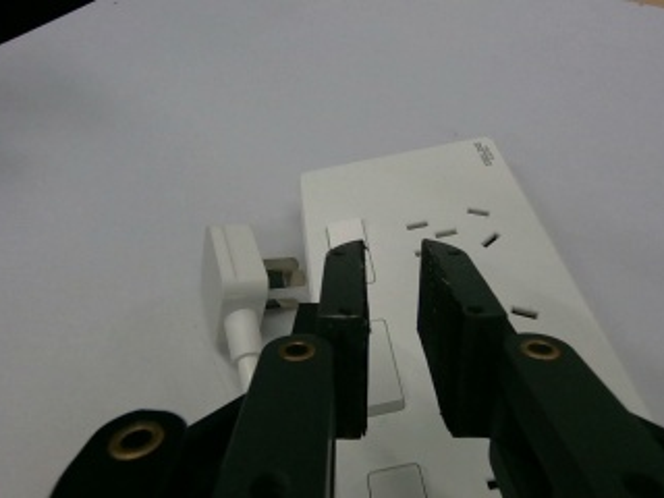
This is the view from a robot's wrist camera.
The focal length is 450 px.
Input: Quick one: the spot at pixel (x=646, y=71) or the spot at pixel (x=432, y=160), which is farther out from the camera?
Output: the spot at pixel (x=646, y=71)
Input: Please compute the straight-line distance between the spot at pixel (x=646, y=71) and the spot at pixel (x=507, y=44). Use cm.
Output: 7.9 cm
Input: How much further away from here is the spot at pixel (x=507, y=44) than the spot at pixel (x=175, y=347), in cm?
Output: 9.7 cm
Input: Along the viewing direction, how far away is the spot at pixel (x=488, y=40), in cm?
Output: 28.1 cm
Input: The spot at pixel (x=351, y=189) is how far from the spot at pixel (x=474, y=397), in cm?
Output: 11.8 cm
